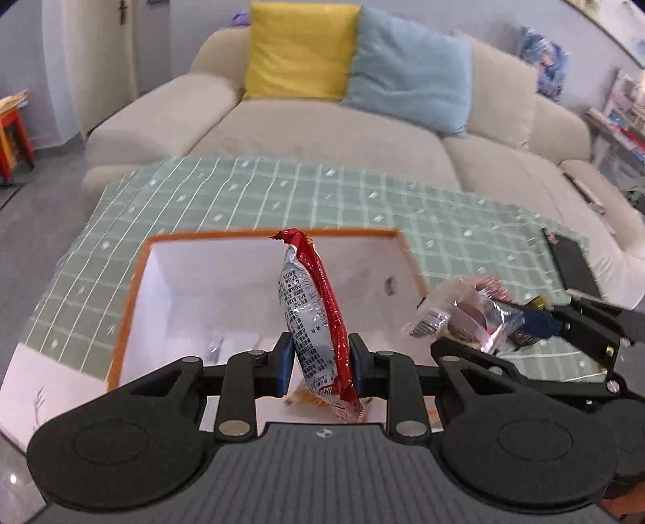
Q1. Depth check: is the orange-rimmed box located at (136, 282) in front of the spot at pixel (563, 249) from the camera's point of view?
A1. Yes.

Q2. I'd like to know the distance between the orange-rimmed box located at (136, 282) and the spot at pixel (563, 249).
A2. 813 millimetres.

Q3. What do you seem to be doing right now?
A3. I seem to be moving a red and silver packet held in my gripper over an open box.

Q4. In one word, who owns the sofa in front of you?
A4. Unknown

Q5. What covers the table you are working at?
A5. A green checked cloth covers most of the table.

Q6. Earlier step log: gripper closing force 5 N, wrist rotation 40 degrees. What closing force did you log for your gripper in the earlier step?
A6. It was 5 N.

